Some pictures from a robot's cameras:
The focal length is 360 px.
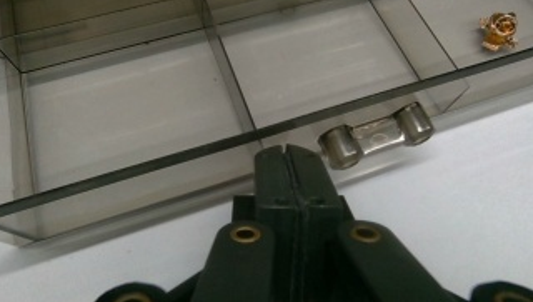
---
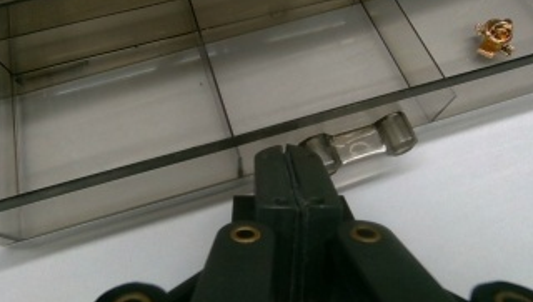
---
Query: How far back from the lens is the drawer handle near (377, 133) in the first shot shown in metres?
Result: 0.100 meters
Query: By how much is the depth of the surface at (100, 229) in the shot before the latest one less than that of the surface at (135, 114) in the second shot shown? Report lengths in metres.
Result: 0.022 meters
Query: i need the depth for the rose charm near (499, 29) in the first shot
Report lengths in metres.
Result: 0.152 meters
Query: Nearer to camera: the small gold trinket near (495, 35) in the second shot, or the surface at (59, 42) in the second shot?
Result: the surface at (59, 42) in the second shot
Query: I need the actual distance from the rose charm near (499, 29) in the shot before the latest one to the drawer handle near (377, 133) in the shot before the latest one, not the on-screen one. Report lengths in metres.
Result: 0.094 meters
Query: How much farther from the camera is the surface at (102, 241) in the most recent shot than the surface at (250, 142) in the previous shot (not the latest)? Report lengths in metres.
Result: 0.026 meters
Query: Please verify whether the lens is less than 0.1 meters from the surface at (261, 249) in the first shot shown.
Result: yes
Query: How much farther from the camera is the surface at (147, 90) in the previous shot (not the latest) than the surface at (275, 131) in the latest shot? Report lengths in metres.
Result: 0.047 meters
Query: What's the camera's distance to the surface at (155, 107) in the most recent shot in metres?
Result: 0.135 meters
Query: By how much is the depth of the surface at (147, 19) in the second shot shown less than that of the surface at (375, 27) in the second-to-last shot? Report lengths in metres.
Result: 0.024 meters
